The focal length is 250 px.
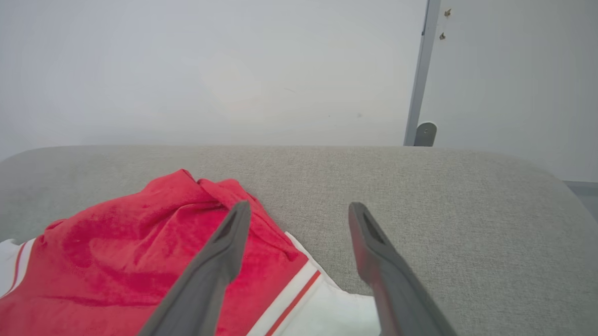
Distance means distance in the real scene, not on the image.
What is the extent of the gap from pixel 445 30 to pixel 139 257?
58.5 cm

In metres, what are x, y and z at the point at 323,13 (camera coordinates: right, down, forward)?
(0.042, -0.269, 0.430)

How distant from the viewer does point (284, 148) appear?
0.395m

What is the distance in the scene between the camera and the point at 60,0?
44.9cm

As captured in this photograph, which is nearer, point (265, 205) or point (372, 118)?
point (265, 205)

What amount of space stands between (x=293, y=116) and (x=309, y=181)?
0.280 m

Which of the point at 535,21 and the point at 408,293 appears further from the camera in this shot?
the point at 535,21

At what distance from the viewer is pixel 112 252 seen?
235mm

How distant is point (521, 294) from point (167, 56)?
25.44 inches

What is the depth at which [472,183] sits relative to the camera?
0.301m

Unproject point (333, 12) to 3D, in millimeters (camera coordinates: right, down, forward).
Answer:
(60, -268, 427)

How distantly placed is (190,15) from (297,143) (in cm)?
34.0

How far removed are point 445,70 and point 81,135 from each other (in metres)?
0.932

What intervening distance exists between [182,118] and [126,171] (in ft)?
0.813

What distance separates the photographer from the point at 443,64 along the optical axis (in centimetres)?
49.7

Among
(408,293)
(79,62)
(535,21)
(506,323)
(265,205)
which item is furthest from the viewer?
(79,62)

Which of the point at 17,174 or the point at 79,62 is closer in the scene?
the point at 17,174

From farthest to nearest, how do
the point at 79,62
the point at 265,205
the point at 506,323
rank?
the point at 79,62 > the point at 265,205 > the point at 506,323

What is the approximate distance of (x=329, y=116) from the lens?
0.559m

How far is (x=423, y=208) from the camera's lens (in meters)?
0.276

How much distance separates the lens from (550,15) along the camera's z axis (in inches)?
16.15

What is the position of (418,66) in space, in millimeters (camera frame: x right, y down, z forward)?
(236, -199, 490)

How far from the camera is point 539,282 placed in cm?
20.7
